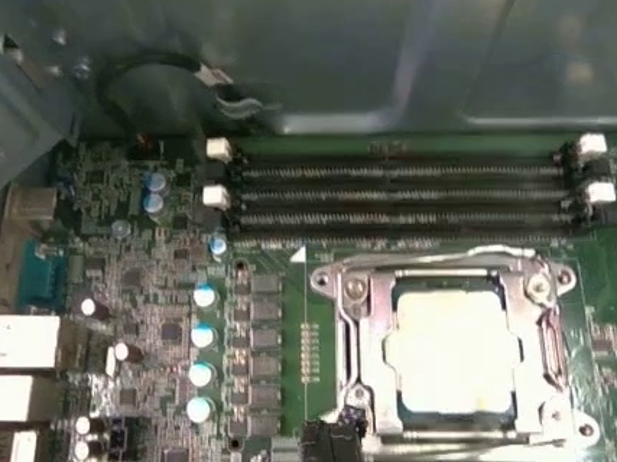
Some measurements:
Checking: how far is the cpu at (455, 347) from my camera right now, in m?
0.211 m
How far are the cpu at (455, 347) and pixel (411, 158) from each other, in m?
0.079 m
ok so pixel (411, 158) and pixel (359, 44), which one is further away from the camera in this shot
pixel (411, 158)
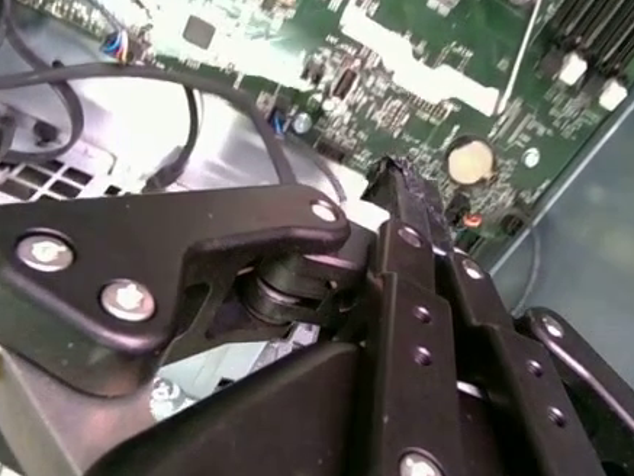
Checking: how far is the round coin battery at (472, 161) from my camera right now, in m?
0.245 m
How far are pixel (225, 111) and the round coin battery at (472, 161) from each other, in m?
0.111 m
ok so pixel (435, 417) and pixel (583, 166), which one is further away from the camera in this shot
pixel (583, 166)
